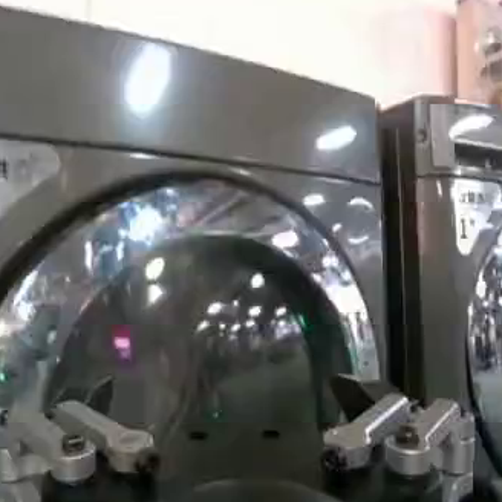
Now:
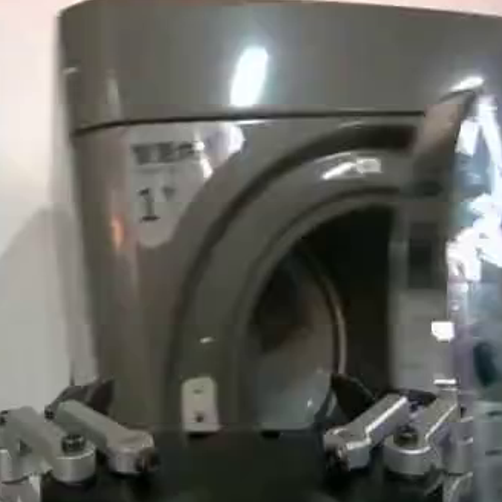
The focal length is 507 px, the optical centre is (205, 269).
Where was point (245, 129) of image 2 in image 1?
[65, 155]
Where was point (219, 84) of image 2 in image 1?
[51, 106]
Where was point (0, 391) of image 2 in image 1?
out of view
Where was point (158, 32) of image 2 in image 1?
out of view
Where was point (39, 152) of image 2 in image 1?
out of view
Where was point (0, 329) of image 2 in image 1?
out of view
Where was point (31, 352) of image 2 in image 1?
out of view
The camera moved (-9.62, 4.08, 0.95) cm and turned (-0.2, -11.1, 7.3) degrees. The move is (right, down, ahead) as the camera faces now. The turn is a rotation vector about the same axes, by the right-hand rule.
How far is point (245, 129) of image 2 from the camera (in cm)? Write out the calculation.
Match in image 1: (65, 155)
Lens distortion: small
With the camera's turn undone = (65, 155) rotated by (0.2, 11.1, -7.3) degrees = (153, 169)
Shift in x = 153 - 245 = -92 px
Pixels from centre = 153 - 205 = -52 px
Depth = (focal length × move right - pixels from centre × move ahead) / shift = (507 × (-9.62) - (-52) × 0.95) / (-92) = (-4877.34 - (-49.4)) / (-92) = -4827.94 / (-92) = 52.5 cm
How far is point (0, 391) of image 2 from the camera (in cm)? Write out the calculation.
Match in image 1: out of view, so can't triangulate
Depth ≈ 121.9 cm
